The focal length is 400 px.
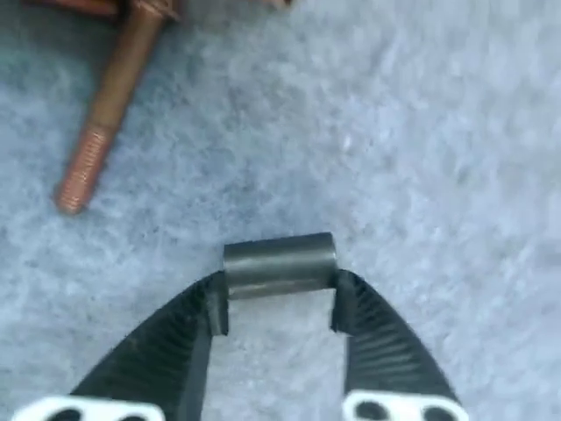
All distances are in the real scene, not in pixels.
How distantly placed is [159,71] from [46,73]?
0.03 meters

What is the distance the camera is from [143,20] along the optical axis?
0.347 feet

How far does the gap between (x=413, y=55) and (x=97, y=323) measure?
133 mm

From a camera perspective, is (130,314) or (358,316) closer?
(358,316)

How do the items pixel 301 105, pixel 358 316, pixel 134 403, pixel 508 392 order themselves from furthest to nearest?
pixel 508 392, pixel 301 105, pixel 358 316, pixel 134 403

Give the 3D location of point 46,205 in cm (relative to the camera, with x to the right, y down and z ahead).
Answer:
(-7.0, 0.0, 12.3)

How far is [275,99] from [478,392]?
0.13m

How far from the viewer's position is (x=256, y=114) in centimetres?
12.3

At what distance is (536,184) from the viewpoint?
137 mm

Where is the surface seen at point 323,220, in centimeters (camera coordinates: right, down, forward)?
(1.6, 0.5, 13.2)

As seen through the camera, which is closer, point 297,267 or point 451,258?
point 297,267

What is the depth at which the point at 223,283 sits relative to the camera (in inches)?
4.45

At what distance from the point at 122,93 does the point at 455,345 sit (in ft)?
0.46

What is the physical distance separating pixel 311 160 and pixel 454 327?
0.267 ft

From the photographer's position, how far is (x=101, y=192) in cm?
12.4

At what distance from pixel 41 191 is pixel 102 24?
53 millimetres

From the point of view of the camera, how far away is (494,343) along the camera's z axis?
14.8 cm

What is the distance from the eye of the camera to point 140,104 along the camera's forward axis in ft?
0.39

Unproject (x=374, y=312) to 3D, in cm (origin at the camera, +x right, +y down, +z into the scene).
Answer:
(2.6, 2.8, 10.4)

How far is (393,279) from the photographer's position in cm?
13.9

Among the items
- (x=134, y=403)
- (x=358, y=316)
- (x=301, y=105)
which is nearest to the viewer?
(x=134, y=403)

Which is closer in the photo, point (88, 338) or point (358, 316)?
point (358, 316)

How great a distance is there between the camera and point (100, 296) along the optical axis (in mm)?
130
